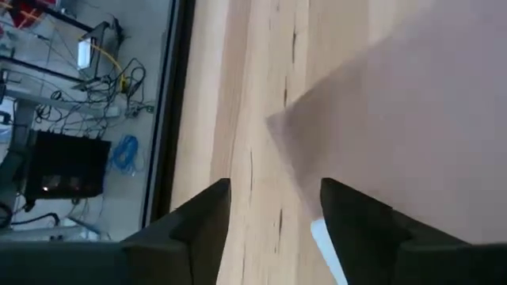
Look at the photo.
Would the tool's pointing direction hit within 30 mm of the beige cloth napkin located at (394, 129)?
no
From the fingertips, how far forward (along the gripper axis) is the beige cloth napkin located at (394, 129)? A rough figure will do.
0.04 m
